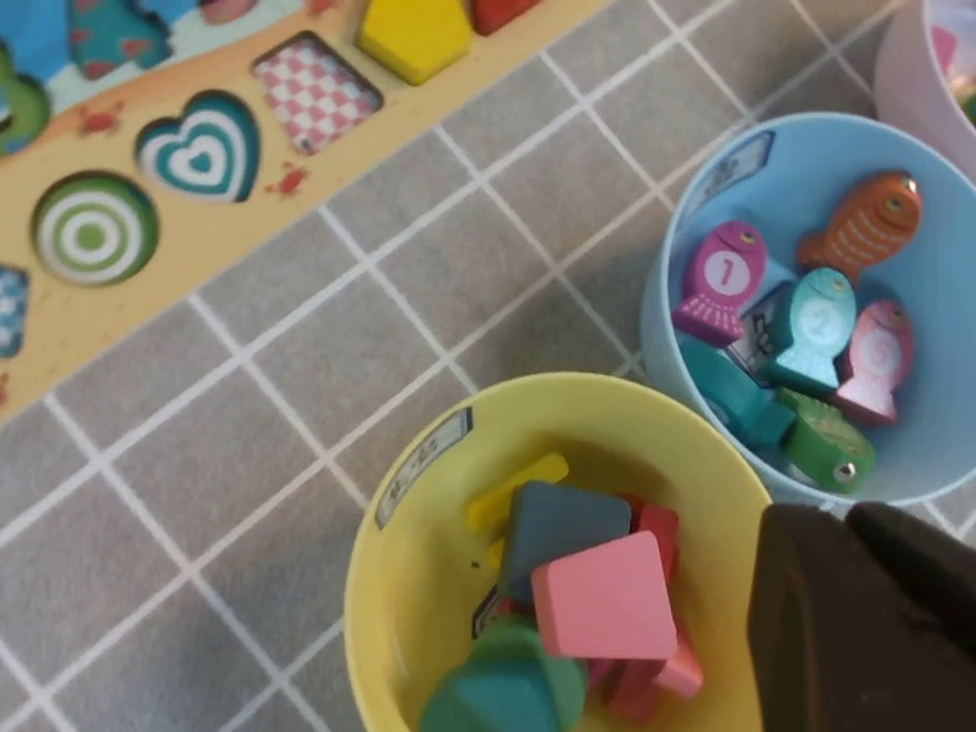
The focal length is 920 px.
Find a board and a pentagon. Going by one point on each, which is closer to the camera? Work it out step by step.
Board: pixel (154, 305), depth ≈ 28.1 cm
Pentagon: pixel (414, 34), depth ≈ 31.1 cm
Compare the depths: 28.1 < 31.1
Closer to the camera: board
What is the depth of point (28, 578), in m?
0.259
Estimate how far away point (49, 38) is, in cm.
29.2
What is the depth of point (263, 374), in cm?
28.5
